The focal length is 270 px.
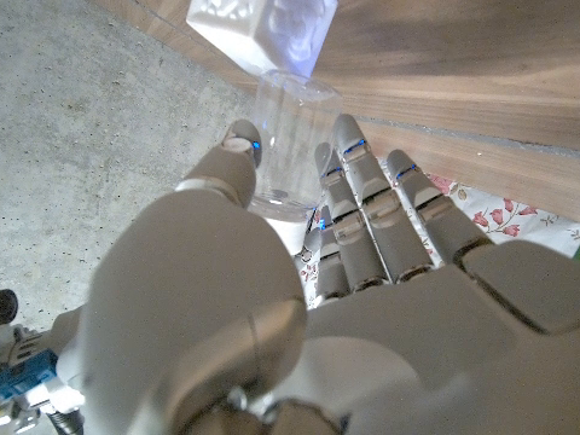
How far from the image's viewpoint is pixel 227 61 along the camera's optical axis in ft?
1.60

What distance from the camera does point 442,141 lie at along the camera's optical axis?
1.022 feet

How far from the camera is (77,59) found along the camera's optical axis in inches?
22.60

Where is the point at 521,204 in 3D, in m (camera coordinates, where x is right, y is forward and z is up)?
(0.388, 0.412, 0.020)

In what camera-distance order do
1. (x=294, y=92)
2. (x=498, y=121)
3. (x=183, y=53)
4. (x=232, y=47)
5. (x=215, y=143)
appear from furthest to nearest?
(x=215, y=143), (x=183, y=53), (x=498, y=121), (x=232, y=47), (x=294, y=92)

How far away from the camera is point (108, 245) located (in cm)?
71.1

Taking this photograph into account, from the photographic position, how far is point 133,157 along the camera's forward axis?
2.191ft

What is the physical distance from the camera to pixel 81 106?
0.60 metres

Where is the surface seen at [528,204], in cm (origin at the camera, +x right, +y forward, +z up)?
(37.7, 38.8, 1.8)

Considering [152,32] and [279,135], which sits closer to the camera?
[279,135]

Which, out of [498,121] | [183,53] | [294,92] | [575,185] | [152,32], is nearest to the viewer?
[294,92]

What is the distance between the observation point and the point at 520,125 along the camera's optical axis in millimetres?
188

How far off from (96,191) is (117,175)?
0.06 m

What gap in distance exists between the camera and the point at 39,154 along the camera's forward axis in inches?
23.52

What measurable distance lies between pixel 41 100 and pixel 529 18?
74.9 cm

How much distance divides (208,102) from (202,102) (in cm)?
1.4

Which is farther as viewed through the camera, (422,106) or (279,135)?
(422,106)

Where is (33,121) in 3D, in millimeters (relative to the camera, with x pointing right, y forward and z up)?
(-490, 578, 169)

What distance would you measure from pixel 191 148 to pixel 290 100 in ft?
2.12

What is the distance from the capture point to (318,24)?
159 millimetres

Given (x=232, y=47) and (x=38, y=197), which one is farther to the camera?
(x=38, y=197)

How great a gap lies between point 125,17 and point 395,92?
1.802ft

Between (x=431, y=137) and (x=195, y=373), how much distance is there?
0.35 meters
